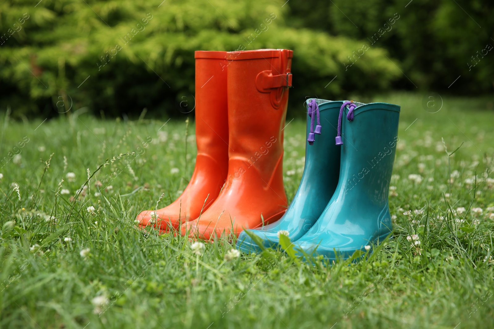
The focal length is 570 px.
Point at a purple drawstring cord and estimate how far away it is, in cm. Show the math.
Position in the image: (312, 116)
Opposite edges: (313, 143), (314, 99)
Size in the image = √((314 − 313)² + (143 − 99)²) = 44 px
Physical size ≈ 8.0 cm
Distance from the camera = focal length × physical size / size in the image = 570 × 8.0 / 44 = 103.6 cm
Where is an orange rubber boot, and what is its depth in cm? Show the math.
Position in the image: (252, 145)
Opposite edges: (236, 234), (270, 49)
Size in the image = √((270 − 236)² + (234 − 49)²) = 188 px
Physical size ≈ 35.1 cm
Distance from the camera = focal length × physical size / size in the image = 570 × 35.1 / 188 = 106.4 cm
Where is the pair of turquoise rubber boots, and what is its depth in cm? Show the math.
Position in the image: (339, 183)
Opposite edges: (303, 255), (377, 103)
Size in the image = √((377 − 303)² + (255 − 103)²) = 169 px
Physical size ≈ 29.8 cm
Distance from the camera = focal length × physical size / size in the image = 570 × 29.8 / 169 = 100.5 cm
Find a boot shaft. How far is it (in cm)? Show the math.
Position in the image: (258, 106)
Opposite edges: (260, 49), (261, 176)
Size in the image = √((261 − 260)² + (176 − 49)²) = 127 px
Physical size ≈ 23.6 cm
Distance from the camera = focal length × physical size / size in the image = 570 × 23.6 / 127 = 105.9 cm
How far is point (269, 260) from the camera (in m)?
0.93
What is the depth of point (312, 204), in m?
1.03
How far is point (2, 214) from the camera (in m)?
1.06
